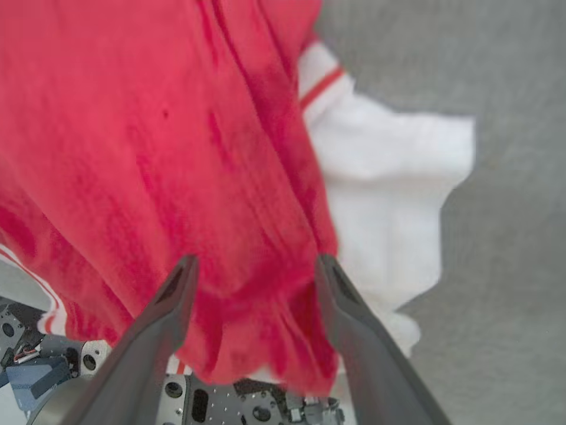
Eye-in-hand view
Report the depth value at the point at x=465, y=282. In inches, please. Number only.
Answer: 5.5
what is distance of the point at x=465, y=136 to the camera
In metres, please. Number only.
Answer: 0.123
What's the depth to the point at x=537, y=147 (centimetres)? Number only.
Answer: 12.5
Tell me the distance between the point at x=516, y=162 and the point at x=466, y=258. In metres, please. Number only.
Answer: 0.044
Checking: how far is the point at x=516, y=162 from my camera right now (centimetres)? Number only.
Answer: 12.7
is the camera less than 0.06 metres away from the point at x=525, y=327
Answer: No.
